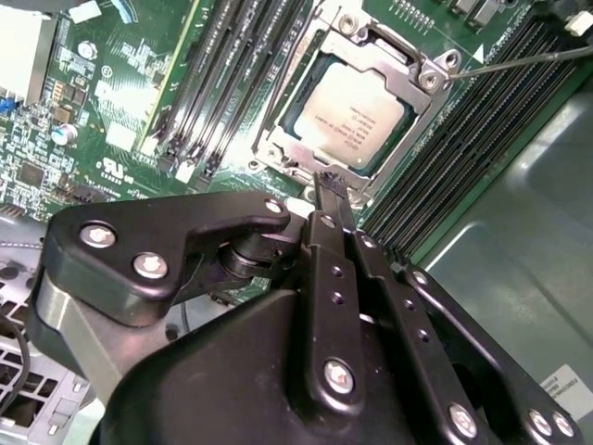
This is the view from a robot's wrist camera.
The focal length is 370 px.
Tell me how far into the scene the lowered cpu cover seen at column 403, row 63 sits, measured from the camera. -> 17 centimetres
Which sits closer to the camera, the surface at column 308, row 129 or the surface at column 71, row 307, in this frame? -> The surface at column 71, row 307
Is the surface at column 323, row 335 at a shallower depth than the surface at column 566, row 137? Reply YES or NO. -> YES
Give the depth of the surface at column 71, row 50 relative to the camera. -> 17 centimetres
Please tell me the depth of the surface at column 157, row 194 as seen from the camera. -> 21 centimetres
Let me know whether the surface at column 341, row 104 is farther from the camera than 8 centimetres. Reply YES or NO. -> YES
